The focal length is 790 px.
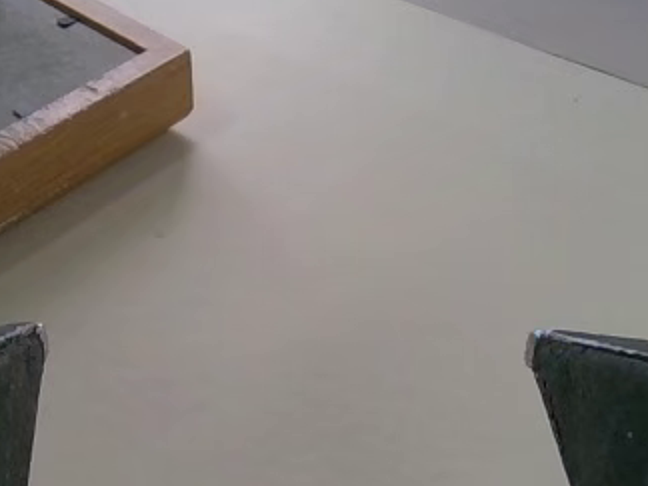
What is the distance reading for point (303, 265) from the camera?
203mm

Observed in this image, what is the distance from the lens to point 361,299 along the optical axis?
195 millimetres

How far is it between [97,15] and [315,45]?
75 millimetres

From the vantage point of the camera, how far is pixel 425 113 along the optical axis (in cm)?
25.6

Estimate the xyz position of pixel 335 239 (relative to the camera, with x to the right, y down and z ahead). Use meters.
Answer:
(0.002, -0.001, 0.211)

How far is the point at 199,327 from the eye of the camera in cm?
18.5

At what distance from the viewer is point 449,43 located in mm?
289

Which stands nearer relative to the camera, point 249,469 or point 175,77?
point 249,469

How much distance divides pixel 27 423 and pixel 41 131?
0.132m

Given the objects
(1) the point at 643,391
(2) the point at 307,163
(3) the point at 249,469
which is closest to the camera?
(1) the point at 643,391

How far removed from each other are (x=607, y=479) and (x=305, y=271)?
4.76 inches

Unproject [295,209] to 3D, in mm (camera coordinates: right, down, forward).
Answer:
(-8, -9, 218)

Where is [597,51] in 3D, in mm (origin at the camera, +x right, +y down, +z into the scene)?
(93, -65, 291)

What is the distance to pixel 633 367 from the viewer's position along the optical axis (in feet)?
0.271

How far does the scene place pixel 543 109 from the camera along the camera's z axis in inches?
10.31

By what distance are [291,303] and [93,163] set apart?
74 millimetres

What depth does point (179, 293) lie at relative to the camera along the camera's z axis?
0.193m

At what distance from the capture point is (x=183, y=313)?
188 mm

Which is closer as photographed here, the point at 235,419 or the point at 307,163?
the point at 235,419

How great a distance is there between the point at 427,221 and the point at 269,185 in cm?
4.5

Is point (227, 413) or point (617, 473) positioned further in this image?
point (227, 413)

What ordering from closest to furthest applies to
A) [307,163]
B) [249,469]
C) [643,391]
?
[643,391] < [249,469] < [307,163]

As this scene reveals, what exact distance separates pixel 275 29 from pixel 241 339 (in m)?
0.145
